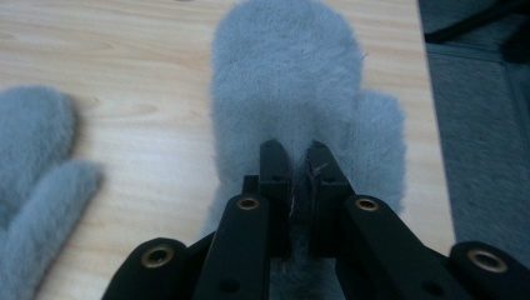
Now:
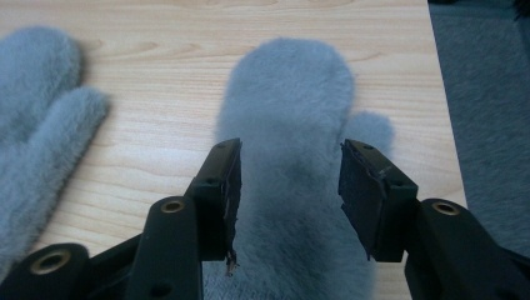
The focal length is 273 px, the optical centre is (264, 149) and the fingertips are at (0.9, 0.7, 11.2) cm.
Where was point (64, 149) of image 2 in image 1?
[48, 237]
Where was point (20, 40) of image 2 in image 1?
[11, 105]
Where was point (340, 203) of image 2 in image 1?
out of view
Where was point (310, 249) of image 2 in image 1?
out of view
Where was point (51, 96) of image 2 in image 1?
[40, 169]
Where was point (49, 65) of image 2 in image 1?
[40, 134]
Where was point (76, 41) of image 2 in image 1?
[72, 99]
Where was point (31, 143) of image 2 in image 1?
[12, 229]
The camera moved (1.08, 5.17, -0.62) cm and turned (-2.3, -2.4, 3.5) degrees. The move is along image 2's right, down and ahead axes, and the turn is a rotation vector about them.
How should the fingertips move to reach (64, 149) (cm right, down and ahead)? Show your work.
Match in image 1: (48, 237)
Lens distortion: small
Without the rotation = (48, 237) rotated by (2.3, 2.4, -3.5) degrees = (74, 235)
Shift in y = 235 − 149 = 86 px
Pixels from centre = 235 − 149 = 86 px
Depth = (focal length × move down − pixels from centre × move ahead) ÷ shift = (273 × 5.17 − 86 × (-0.62)) ÷ 86 = (1411.41 − (-53.32)) ÷ 86 = 1464.73 ÷ 86 = 17.0 cm
Right of the camera = (x − centre x) × depth ÷ focal length = (64 − 264) × 17.0 ÷ 273 = -12.5 cm
Down from the camera = (y − centre y) × depth ÷ focal length = (149 − 149) × 17.0 ÷ 273 = 0.0 cm
Offset = (right, down, depth) − fingertips = (-12.5, 0.0, 17.0) − (0.9, 0.7, 11.2) = (-13.4, -0.7, 5.8) cm
Would the fingertips close on that exact spot? no
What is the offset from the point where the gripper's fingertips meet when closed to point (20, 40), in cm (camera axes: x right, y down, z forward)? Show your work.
Match in image 1: (11, 105)
Lens distortion: small
Without the rotation = (11, 105) rotated by (2.3, 2.4, -3.5) degrees = (28, 110)
Shift in y = 110 − 40 = 70 px
Pixels from centre = 110 − 149 = -39 px
Depth = (focal length × move down − pixels from centre × move ahead) ÷ shift = (273 × 5.17 − (-39) × (-0.62)) ÷ 70 = (1411.41 − 24.18) ÷ 70 = 1387.23 ÷ 70 = 19.8 cm
Right of the camera = (x − centre x) × depth ÷ focal length = (20 − 264) × 19.8 ÷ 273 = -17.7 cm
Down from the camera = (y − centre y) × depth ÷ focal length = (40 − 149) × 19.8 ÷ 273 = -7.9 cm
Offset = (right, down, depth) − fingertips = (-17.7, -7.9, 19.8) − (0.9, 0.7, 11.2) = (-18.6, -8.6, 8.6) cm
Would the fingertips close on that exact spot? no
